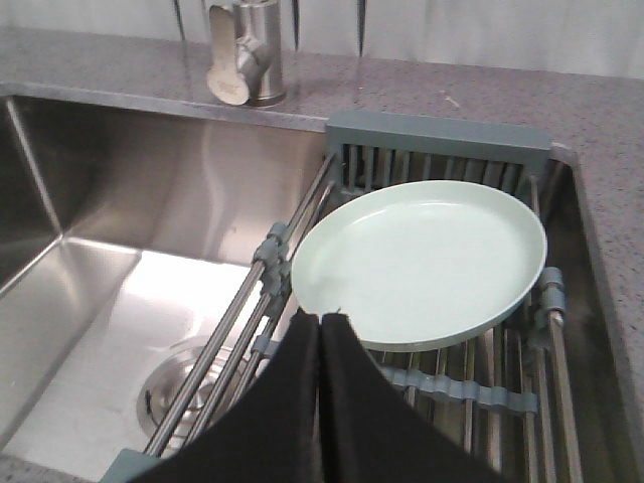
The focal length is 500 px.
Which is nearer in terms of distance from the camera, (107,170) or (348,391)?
(348,391)

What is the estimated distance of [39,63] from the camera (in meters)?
0.644

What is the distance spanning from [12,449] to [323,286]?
12.47 inches

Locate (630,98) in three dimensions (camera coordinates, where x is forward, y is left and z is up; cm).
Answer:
(50.5, -30.8, 13.0)

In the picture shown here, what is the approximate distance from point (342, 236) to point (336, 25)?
0.317 meters

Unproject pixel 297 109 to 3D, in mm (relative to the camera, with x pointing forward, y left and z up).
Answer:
(487, 28, 116)

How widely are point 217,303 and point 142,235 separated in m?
0.146

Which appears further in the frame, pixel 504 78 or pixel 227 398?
pixel 504 78

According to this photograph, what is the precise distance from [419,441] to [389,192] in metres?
0.370

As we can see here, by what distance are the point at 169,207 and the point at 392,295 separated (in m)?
0.330

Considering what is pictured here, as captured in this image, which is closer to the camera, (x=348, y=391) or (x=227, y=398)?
(x=348, y=391)

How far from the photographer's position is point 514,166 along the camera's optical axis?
41.9 centimetres

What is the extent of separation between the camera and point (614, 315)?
27.7 centimetres

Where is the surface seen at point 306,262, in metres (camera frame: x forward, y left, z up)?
(0.383, 0.015, -0.028)

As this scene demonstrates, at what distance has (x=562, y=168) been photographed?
41.2cm

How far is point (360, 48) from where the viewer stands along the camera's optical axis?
61.6 cm

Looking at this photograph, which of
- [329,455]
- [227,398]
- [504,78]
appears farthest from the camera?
[504,78]

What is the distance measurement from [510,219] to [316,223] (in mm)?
151

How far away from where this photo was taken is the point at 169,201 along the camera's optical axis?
56.8 centimetres

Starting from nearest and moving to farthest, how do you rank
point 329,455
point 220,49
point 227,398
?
1. point 329,455
2. point 227,398
3. point 220,49

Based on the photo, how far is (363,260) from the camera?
387 millimetres

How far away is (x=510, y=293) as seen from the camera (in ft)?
1.039

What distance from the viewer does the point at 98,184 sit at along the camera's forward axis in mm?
578
